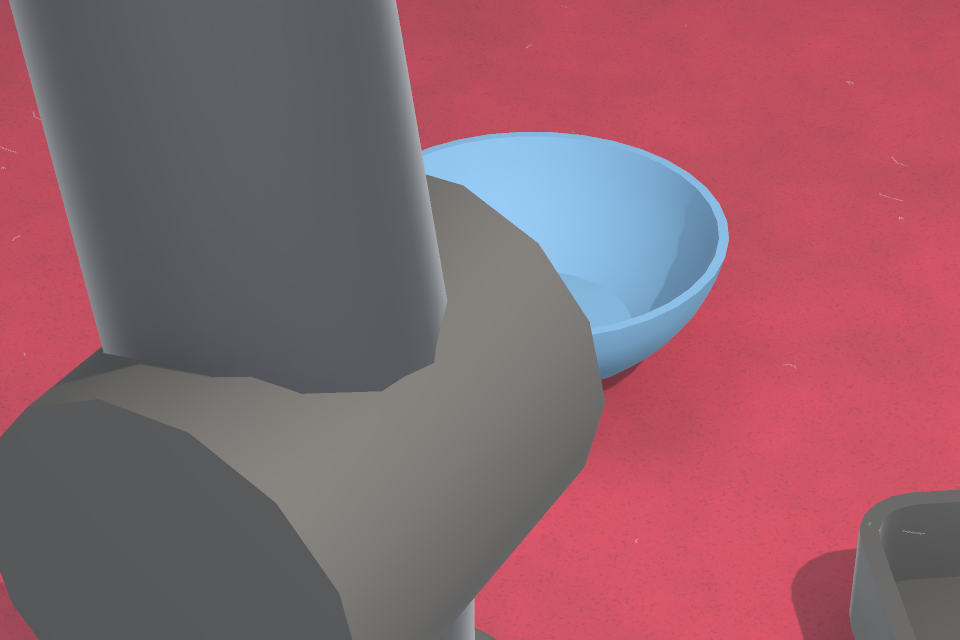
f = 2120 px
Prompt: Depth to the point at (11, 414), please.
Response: 63 cm

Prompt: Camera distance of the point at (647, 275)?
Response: 67 cm

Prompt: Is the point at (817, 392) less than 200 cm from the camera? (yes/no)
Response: yes

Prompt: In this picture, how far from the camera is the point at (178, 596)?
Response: 39 cm

